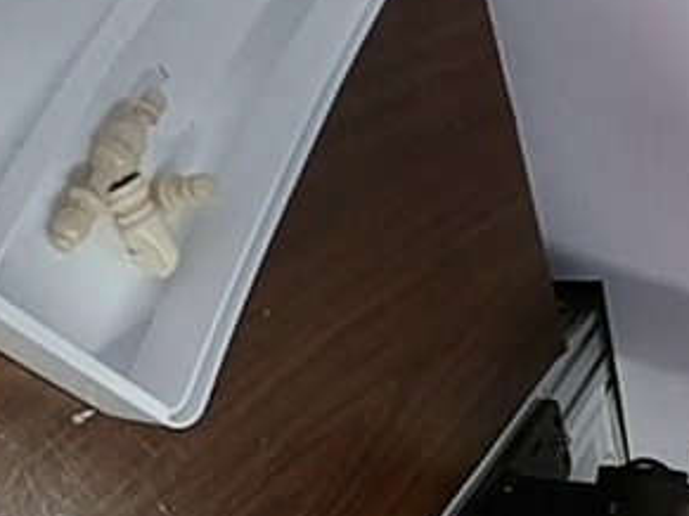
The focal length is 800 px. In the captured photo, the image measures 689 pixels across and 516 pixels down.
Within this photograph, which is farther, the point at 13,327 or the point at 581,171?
the point at 581,171

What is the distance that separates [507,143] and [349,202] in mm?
176

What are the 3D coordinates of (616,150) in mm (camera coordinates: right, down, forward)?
(202, -83, 572)

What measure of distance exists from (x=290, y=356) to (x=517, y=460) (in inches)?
8.48

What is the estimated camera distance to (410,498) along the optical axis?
42.4 centimetres

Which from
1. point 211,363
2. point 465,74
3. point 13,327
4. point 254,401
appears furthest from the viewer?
point 465,74

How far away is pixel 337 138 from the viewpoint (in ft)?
1.282

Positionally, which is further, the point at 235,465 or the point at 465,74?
the point at 465,74

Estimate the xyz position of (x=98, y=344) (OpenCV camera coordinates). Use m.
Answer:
(-0.089, 0.029, 0.277)

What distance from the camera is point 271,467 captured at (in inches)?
13.60

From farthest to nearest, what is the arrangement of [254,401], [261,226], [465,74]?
[465,74] → [254,401] → [261,226]

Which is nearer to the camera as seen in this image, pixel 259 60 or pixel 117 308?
pixel 117 308

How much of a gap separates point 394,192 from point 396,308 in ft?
0.203

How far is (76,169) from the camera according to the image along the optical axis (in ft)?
0.892

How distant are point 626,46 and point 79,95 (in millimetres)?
404

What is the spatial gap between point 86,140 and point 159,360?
82mm

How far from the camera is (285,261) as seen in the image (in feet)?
1.179

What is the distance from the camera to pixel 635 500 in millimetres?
400

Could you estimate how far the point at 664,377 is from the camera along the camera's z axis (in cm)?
63.2

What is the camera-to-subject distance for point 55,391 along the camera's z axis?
266mm

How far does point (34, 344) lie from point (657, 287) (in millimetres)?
509

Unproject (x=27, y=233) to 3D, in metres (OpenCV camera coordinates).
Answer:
(-0.107, -0.010, 0.257)

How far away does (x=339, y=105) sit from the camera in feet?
1.285
